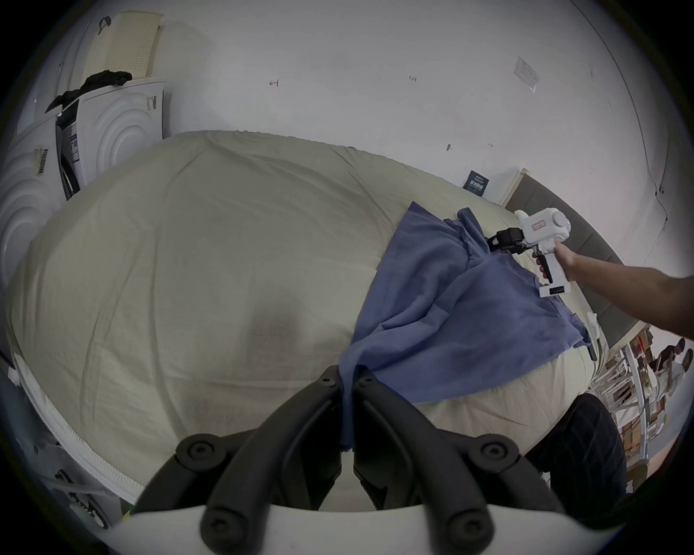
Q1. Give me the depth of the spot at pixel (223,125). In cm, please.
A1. About 76.4cm.

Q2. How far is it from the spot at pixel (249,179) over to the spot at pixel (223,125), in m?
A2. About 0.876m.

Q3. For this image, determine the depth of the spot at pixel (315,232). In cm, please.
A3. About 28.4cm.

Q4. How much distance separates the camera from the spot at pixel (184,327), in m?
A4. About 0.146m.

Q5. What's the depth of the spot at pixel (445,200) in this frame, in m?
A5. About 0.623m.

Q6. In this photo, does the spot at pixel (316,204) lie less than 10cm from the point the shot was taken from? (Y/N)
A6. N.

